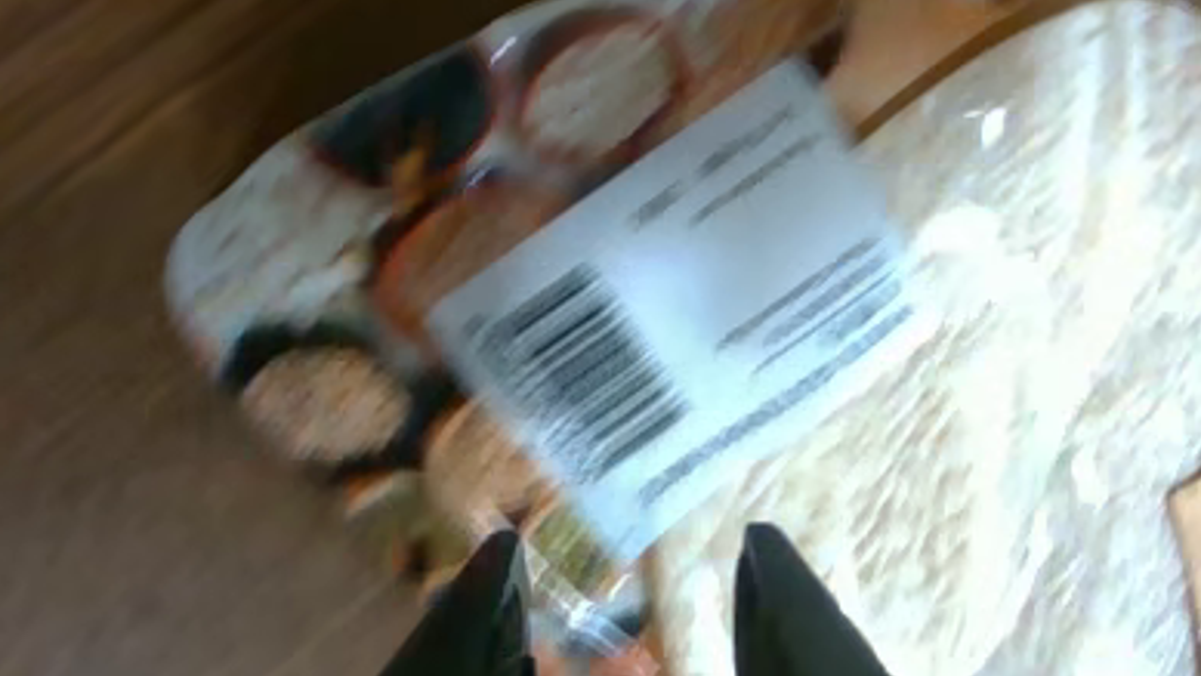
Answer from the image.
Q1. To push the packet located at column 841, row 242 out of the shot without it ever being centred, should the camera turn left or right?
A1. Left.

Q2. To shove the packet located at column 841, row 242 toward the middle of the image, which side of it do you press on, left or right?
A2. Right.

